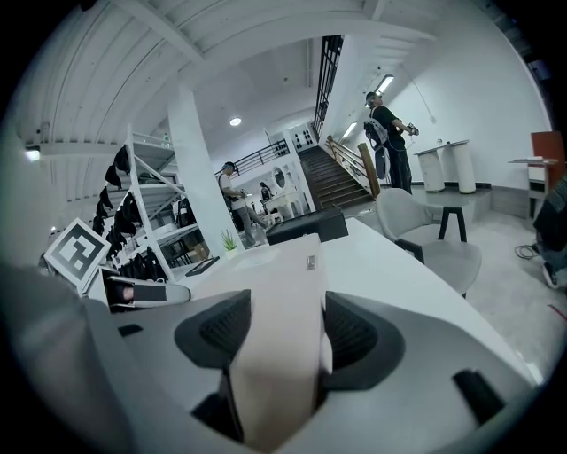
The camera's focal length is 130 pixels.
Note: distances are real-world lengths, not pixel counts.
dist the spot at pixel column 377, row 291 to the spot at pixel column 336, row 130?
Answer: That's roughly 572.9 centimetres.
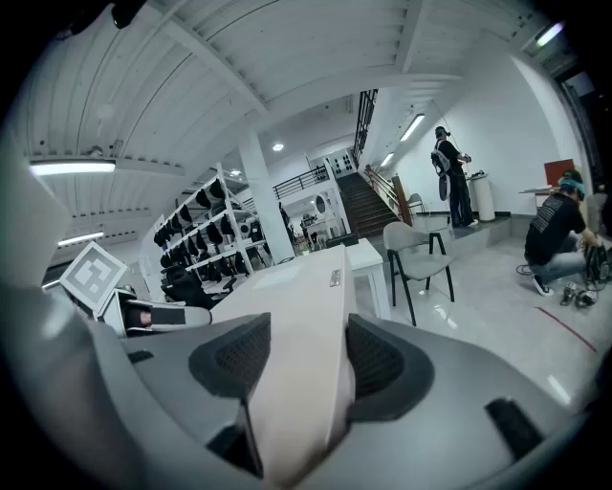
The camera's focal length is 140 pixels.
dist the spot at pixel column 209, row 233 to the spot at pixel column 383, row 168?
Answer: That's roughly 638.0 centimetres.
